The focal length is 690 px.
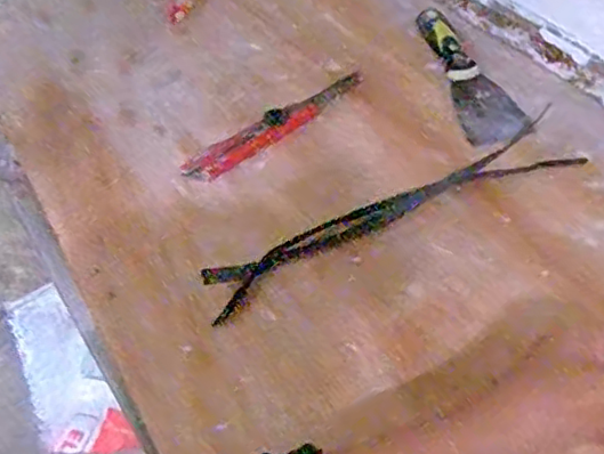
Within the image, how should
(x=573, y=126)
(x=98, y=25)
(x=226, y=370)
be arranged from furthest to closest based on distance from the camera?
(x=98, y=25) > (x=573, y=126) > (x=226, y=370)

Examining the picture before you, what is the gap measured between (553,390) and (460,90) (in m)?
0.326

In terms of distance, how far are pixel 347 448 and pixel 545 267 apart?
0.654ft

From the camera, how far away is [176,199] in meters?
0.556

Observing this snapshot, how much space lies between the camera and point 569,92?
0.614m

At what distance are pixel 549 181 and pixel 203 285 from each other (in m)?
0.281

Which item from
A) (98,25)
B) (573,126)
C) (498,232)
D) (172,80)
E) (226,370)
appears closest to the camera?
(226,370)

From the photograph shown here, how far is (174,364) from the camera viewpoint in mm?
461

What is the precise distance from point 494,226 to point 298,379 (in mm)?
194

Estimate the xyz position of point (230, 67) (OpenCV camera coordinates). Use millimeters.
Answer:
(-71, -156, 679)

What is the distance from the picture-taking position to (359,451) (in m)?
0.410

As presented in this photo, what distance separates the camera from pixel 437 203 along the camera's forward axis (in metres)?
0.540

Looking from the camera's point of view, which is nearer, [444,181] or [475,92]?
[444,181]

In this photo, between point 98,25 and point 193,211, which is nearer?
point 193,211

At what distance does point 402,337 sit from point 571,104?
11.11 inches

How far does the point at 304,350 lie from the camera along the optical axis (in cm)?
46.0

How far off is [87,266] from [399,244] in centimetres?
23.3

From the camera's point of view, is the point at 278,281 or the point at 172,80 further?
the point at 172,80

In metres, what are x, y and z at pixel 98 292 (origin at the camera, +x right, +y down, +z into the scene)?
(-0.148, 0.048, 0.503)

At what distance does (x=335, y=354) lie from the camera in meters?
0.458

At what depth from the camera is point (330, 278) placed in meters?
0.500

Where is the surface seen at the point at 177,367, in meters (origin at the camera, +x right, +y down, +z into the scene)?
(-0.083, 0.094, 0.460)

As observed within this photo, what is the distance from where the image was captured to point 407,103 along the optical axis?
2.037ft
